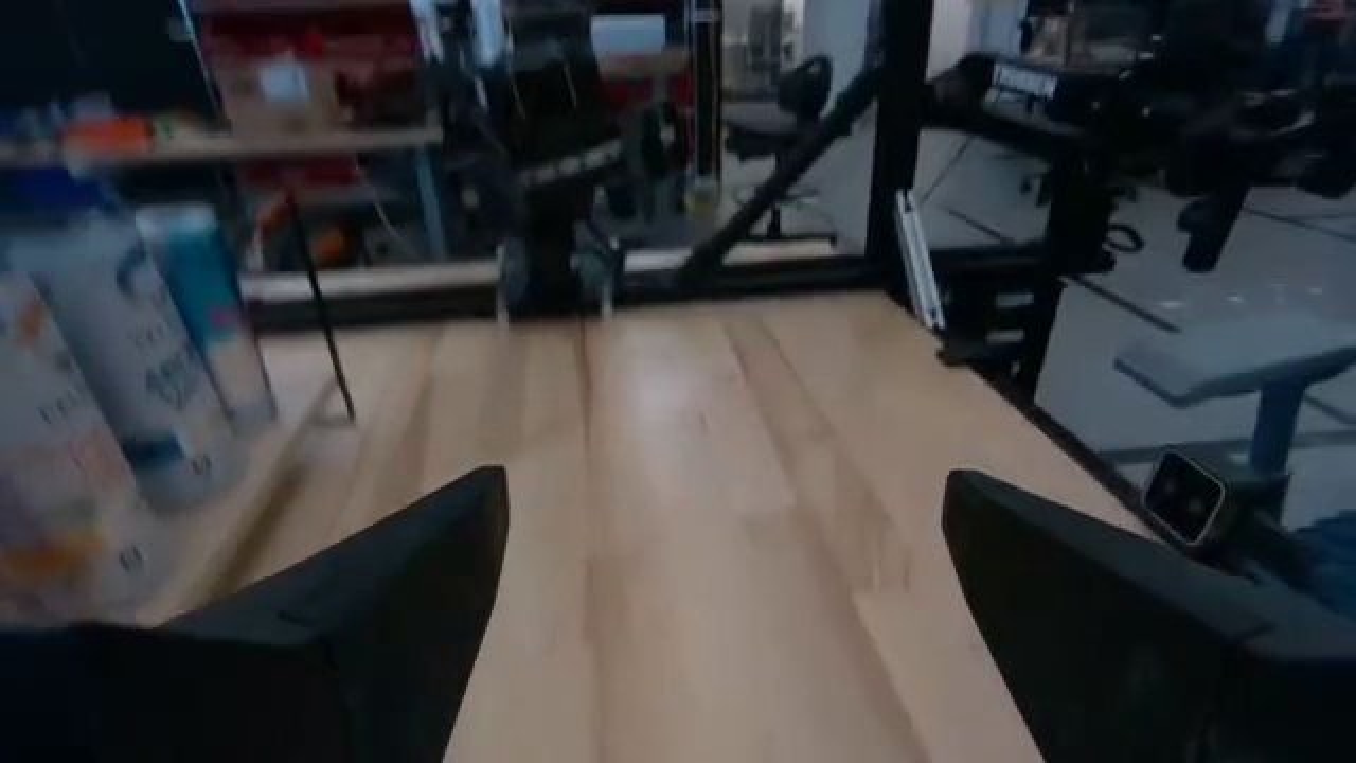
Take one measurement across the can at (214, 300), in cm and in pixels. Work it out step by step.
Actual span ≈ 14.4 cm
Opposite edges: (169, 205), (271, 422)
Span in the image = √((271 - 169)² + (422 - 205)²) = 240 px
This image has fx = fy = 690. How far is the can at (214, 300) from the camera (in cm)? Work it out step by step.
Depth = focal length × actual span / span in the image = 690 × 14.4 / 240 = 41.4 cm
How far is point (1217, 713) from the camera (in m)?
0.065
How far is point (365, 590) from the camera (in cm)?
6.3
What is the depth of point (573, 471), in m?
0.478
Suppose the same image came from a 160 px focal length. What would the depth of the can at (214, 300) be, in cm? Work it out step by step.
Depth = focal length × actual span / span in the image = 160 × 14.4 / 240 = 9.6 cm
